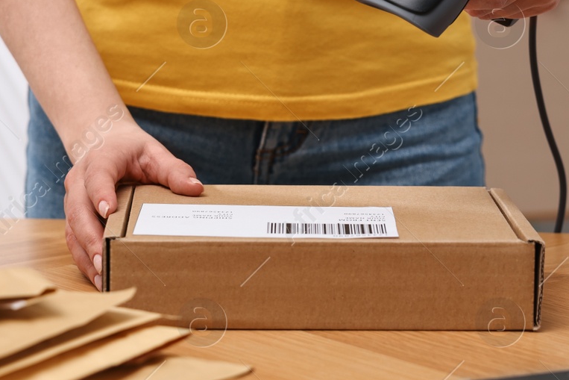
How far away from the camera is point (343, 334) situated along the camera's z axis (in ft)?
2.21

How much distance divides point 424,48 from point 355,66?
78 mm

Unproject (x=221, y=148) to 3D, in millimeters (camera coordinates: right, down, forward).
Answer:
(-57, -37, 992)

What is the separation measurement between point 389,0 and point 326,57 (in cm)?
29

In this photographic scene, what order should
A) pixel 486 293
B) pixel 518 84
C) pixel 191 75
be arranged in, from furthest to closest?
pixel 518 84 → pixel 191 75 → pixel 486 293

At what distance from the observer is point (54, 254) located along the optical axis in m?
0.86

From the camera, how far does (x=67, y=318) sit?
51 cm

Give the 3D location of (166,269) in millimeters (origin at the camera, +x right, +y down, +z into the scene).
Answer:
(-71, 48, 668)

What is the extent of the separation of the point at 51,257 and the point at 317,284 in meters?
0.26

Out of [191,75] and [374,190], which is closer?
[374,190]

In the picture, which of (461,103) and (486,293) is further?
(461,103)

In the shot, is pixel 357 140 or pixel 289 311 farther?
pixel 357 140

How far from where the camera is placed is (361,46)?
1.00 meters

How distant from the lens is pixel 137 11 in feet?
3.28

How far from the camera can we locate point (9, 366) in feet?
1.56

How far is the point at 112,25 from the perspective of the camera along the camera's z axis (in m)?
1.01

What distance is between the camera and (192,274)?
670 mm

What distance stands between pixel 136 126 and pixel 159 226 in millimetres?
183

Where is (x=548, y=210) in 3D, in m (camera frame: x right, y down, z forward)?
(0.49, 0.04, 2.02)

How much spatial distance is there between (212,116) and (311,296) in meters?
0.34

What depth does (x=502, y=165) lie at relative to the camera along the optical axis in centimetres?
198

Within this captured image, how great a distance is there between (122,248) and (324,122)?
37 centimetres

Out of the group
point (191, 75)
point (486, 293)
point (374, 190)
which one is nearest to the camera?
point (486, 293)
